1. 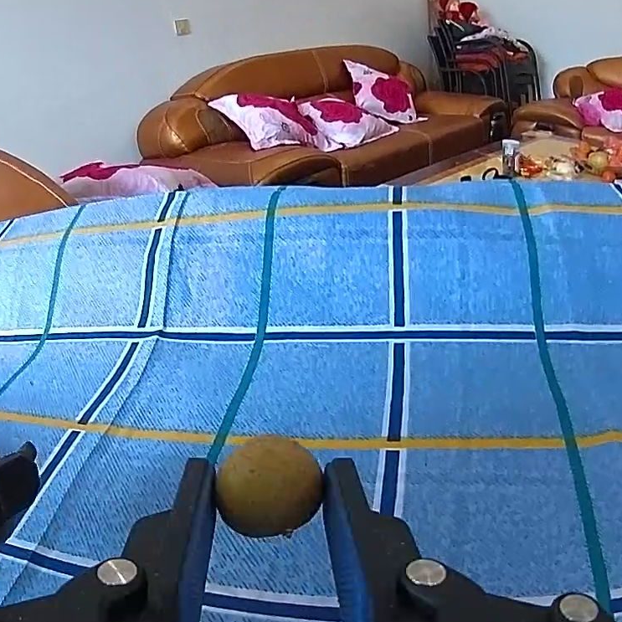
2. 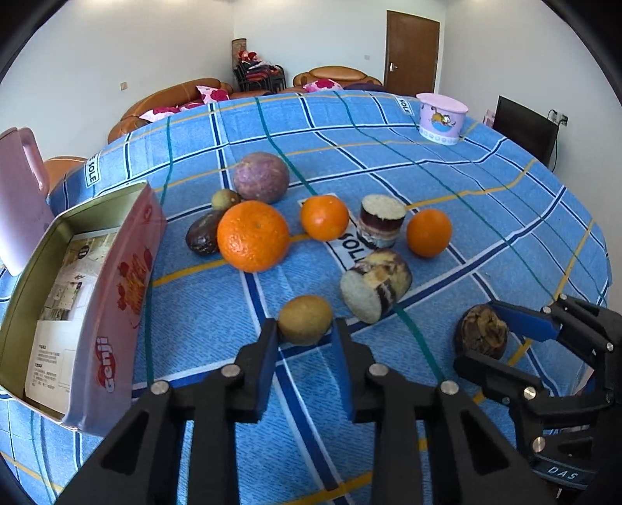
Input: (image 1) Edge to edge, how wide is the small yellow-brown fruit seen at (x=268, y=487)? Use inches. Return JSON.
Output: {"estimate_in": 0.9}
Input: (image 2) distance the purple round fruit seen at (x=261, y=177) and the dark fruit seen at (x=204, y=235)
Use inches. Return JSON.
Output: {"estimate_in": 2.6}
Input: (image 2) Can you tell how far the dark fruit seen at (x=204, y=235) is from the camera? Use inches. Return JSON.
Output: {"estimate_in": 6.1}
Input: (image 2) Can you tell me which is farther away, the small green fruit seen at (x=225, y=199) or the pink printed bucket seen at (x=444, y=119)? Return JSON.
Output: {"estimate": "pink printed bucket"}
